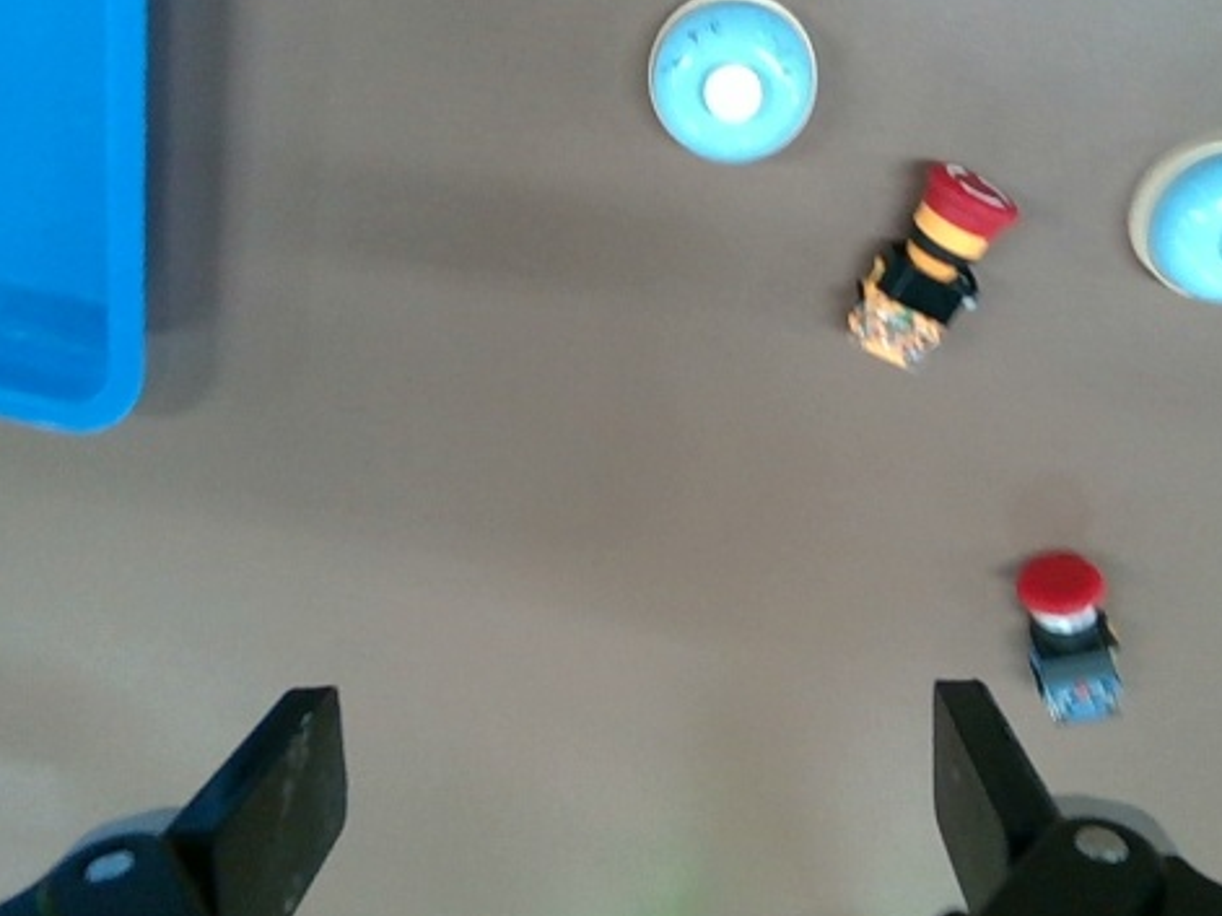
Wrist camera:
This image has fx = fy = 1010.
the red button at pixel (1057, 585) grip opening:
3.7 centimeters.
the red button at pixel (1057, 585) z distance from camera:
45.4 centimeters.
